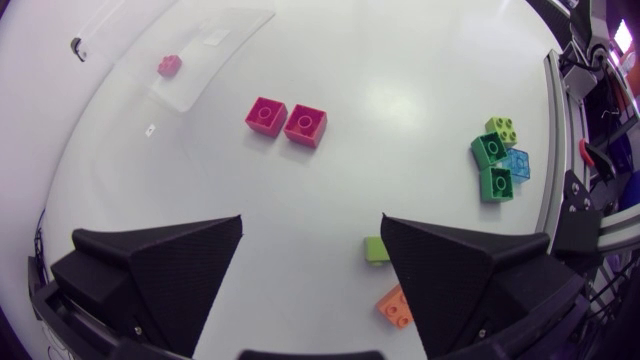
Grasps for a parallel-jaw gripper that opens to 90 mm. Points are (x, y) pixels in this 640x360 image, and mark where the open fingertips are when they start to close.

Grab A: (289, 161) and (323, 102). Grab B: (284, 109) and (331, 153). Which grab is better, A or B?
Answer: A

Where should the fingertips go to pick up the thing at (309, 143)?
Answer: [[301, 101], [312, 163]]

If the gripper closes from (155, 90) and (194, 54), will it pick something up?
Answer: No

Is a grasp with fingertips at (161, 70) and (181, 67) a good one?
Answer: Yes

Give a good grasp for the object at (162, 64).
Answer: [[158, 81], [185, 55]]

